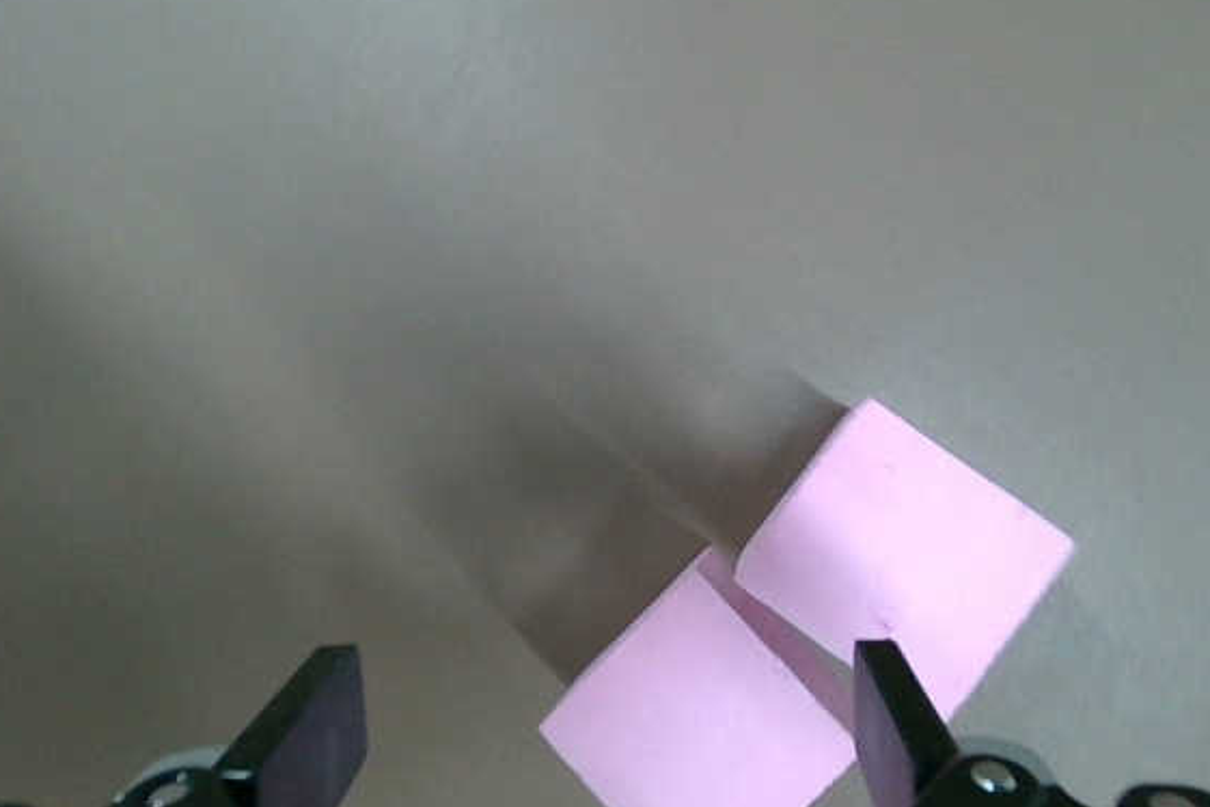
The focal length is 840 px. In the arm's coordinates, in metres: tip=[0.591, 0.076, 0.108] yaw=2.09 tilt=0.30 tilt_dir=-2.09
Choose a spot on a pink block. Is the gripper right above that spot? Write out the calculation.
Pink block: at (891, 542)
Where the gripper would land: (657, 604)
Offset right in the image ≈ 0.062 m
Offset up in the image ≈ 0.016 m
Image right, in the arm's axes = (cos(yaw), sin(yaw)) = (cos(2.09), sin(2.09)) = (-0.496, 0.868)
Image up, in the arm's axes = (-sin(yaw), cos(yaw)) = (-0.868, -0.496)
Move = offset right × image right + offset up × image up = 0.062 × (-0.496, 0.868) + 0.016 × (-0.868, -0.496) = (-0.045, 0.046) m
Target = tip + move = (0.591, 0.076) + (-0.045, 0.046) = (0.546, 0.122) m
Length of the move = √((-0.045)² + 0.046²) = 0.064 m
Lined up (within 0.02 m)? 0.064 ≥ 0.02, so no
